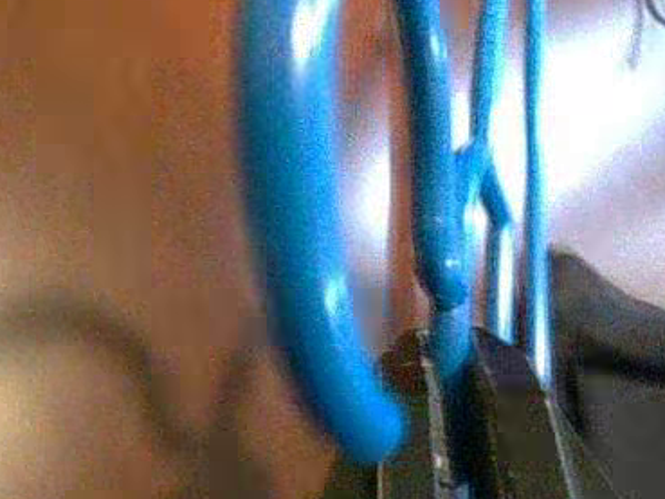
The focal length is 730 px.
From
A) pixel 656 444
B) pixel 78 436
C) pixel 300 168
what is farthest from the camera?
pixel 656 444

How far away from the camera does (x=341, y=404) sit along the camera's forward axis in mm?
62

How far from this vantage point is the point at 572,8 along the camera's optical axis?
1.074 feet

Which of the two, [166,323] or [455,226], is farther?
[166,323]

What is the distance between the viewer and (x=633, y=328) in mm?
196

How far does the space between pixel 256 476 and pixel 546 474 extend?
6.8cm

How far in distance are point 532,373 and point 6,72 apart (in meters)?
0.10

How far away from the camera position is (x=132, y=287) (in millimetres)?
128

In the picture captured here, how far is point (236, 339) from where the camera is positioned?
0.14 meters

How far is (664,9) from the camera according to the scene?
44.2 cm

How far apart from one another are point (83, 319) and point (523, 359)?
0.07m

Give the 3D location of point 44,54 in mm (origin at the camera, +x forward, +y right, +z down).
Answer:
(137, -53, -36)

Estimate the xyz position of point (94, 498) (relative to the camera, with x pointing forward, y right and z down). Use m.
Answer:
(0.112, -0.036, 0.037)

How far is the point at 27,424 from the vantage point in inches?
4.37

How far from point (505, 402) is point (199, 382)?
2.55 inches

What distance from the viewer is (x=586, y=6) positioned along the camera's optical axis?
1.123ft

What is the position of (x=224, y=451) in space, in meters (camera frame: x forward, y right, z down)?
(0.127, -0.018, 0.035)

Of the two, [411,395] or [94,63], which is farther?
[94,63]

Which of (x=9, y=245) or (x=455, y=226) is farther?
(x=9, y=245)

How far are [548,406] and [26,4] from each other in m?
0.12

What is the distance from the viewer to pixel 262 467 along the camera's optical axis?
0.13 meters

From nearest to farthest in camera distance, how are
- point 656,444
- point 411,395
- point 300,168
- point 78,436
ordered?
point 300,168
point 411,395
point 78,436
point 656,444

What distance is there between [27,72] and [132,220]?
3.2 centimetres
